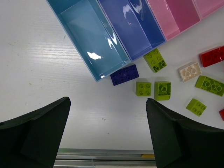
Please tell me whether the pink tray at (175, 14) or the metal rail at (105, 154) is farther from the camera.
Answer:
Probably the metal rail.
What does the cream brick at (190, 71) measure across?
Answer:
About 34 millimeters.
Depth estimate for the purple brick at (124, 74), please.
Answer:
The purple brick at (124, 74) sits about 315 millimeters away.
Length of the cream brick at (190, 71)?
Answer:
Best guess, 51 millimeters.
